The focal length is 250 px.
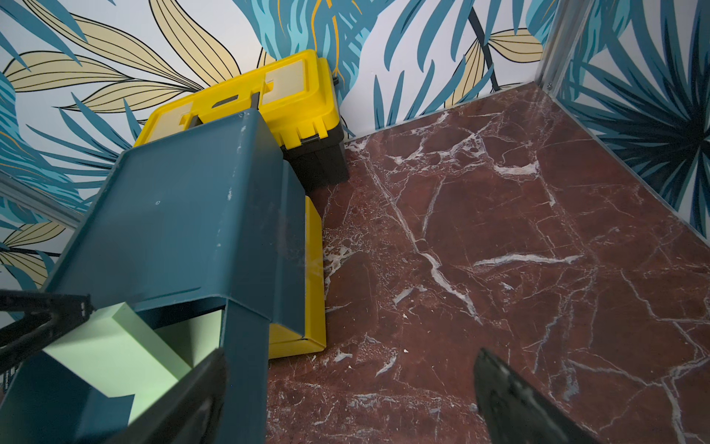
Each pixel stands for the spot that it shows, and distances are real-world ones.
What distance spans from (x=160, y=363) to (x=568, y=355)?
0.395 metres

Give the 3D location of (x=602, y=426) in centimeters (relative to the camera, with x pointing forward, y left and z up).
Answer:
(24.4, -24.8, -19.0)

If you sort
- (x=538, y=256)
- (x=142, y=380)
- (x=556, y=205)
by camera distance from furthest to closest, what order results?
(x=556, y=205) → (x=538, y=256) → (x=142, y=380)

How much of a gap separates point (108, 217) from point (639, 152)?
2.394 feet

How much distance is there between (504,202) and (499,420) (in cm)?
37.8

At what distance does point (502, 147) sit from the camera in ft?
1.471

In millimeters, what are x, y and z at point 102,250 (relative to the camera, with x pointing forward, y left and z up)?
(227, 224, -27)

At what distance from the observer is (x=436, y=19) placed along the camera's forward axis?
44.5 cm

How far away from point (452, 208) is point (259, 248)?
12.39 inches

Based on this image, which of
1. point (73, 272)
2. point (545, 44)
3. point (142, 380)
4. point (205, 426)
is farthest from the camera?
point (545, 44)

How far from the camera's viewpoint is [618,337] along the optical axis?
0.902 ft

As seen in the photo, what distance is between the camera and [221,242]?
0.628ft

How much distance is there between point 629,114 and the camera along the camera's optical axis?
15.73 inches

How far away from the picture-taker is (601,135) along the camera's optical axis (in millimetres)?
455

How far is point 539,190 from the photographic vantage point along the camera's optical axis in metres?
0.388

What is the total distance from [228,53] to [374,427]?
582mm

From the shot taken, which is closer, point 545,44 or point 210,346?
point 210,346

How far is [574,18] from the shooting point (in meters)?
0.438

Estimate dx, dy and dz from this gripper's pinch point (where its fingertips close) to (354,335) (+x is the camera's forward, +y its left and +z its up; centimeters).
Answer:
(25.2, -0.7, -10.1)

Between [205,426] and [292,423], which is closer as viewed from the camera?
[205,426]

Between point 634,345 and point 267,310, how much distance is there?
1.267 feet

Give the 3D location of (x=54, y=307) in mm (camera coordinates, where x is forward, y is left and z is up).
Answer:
(144, 171, -48)

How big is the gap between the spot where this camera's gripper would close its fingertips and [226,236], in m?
0.143

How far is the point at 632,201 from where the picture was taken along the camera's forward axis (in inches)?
13.54

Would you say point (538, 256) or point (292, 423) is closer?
point (292, 423)

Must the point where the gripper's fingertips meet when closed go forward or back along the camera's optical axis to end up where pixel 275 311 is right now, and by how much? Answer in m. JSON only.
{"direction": "forward", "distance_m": 0.137}

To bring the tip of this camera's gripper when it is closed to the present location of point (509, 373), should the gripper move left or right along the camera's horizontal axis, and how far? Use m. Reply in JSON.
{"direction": "right", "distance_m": 0.049}
